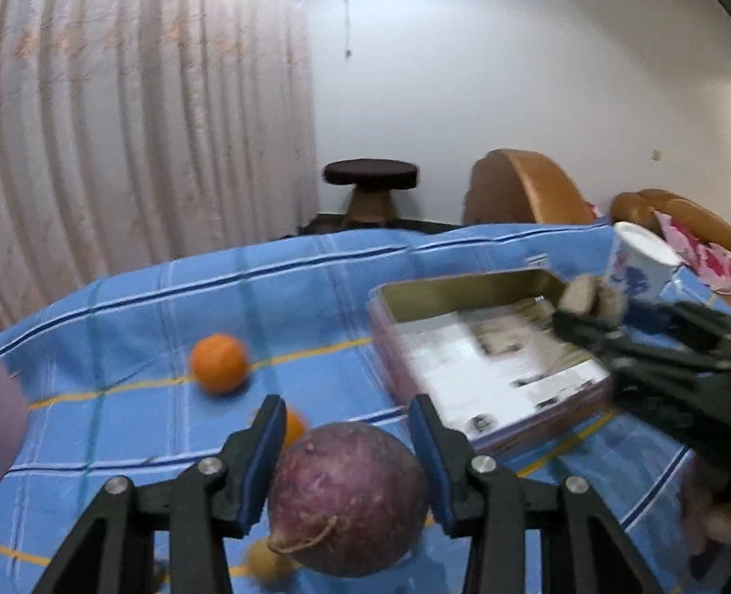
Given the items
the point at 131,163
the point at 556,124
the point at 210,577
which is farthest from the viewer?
the point at 556,124

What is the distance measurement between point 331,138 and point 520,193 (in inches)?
63.09

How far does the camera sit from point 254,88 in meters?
1.468

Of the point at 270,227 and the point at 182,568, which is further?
the point at 270,227

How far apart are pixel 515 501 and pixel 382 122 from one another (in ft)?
8.175

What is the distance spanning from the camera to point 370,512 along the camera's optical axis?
64 mm

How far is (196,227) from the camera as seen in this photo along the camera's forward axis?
3.766 feet

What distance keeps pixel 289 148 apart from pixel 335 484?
7.086 feet

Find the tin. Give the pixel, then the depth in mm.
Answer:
(468, 287), 289 mm

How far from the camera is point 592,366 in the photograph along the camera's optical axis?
244mm

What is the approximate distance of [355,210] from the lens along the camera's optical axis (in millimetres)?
2021

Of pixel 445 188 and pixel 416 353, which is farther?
pixel 445 188

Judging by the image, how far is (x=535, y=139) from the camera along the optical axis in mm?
2012

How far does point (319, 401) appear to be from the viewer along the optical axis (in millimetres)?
221

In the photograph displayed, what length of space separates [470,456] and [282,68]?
2.201 m

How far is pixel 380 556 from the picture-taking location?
6.5cm

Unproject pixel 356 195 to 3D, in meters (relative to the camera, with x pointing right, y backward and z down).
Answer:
(-0.052, -1.989, -0.642)

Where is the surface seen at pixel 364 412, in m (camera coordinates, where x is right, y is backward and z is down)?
(0.000, -0.215, 0.079)

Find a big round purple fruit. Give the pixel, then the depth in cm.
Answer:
(348,500), 6.5 cm
